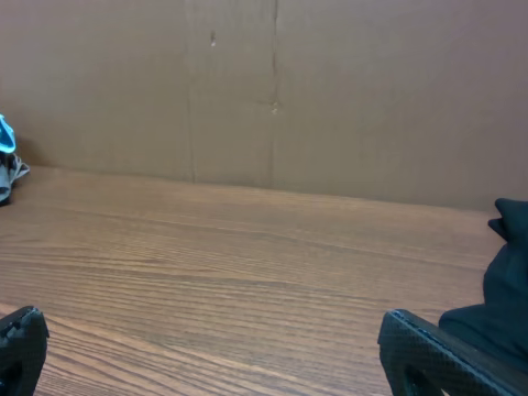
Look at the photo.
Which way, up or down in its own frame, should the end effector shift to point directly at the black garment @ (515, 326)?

down

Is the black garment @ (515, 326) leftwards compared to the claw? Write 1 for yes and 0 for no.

0

